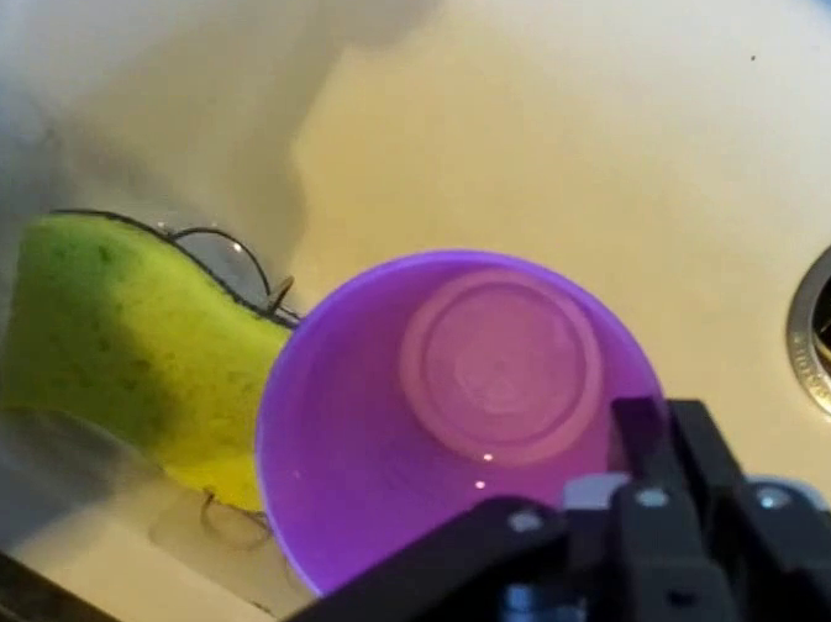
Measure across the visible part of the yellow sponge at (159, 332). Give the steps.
Physical size ~ 6.8 cm
Endpoints: (115, 435), (192, 258)
Size in pixels = sqrt((192 - 115)**2 + (435 - 258)**2) = 193 px
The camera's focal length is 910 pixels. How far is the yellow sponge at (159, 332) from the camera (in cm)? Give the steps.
Depth = focal length * physical size / size in pixels = 910 * 6.8 / 193 = 32.1 cm
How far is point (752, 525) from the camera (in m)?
0.121
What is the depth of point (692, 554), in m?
0.111
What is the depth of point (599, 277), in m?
0.452
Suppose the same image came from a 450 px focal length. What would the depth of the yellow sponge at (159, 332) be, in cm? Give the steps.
Depth = focal length * physical size / size in pixels = 450 * 6.8 / 193 = 15.9 cm
